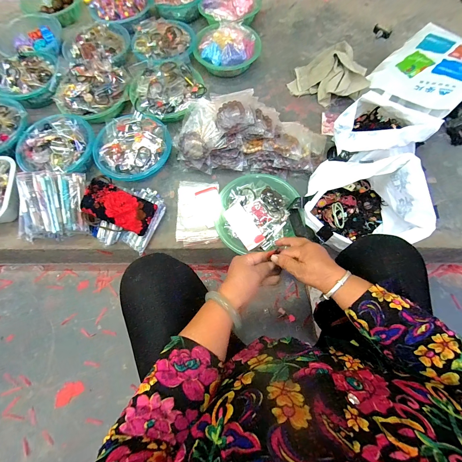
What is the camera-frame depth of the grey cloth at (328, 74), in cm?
83.8
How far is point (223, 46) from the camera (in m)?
0.836
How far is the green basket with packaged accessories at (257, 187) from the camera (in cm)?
68.1
